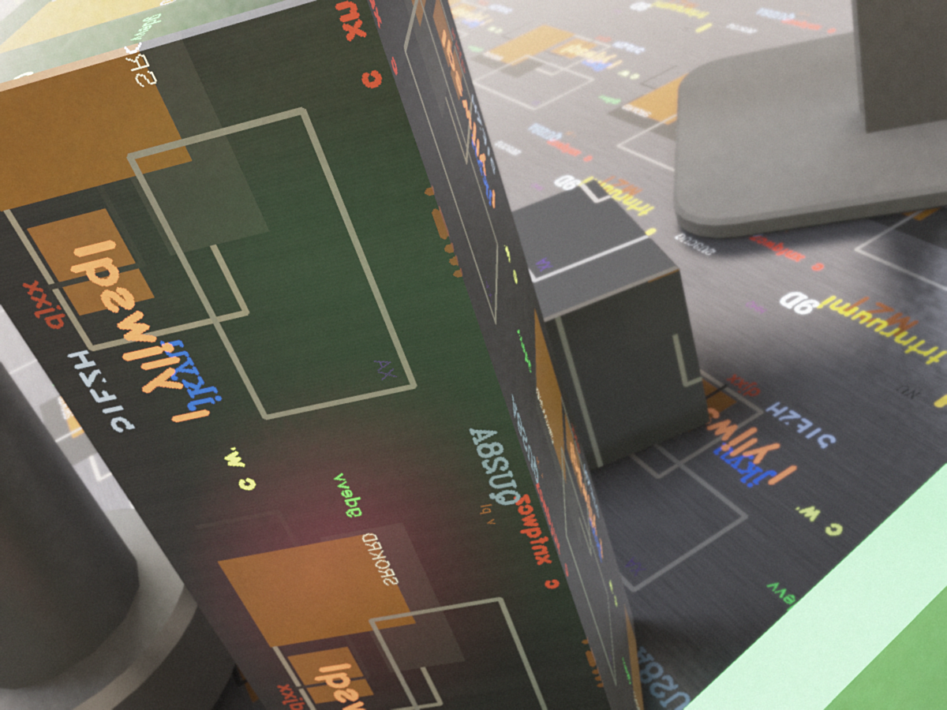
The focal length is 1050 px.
- What is the distance between the camera and the spot at (849,54)? Give it in cm.
- Looks like 51.6 centimeters.
- Work out how far the spot at (542,193) is from the camera's viewpoint. Give it in cm.
- About 51.2 centimeters.
- please estimate depth for the spot at (503,554)
Give it in cm.
- Roughly 18.3 centimeters from the viewpoint.
- How far back from the lens is the spot at (780,295)? Give it in cm.
- Somewhere near 39.3 centimeters.
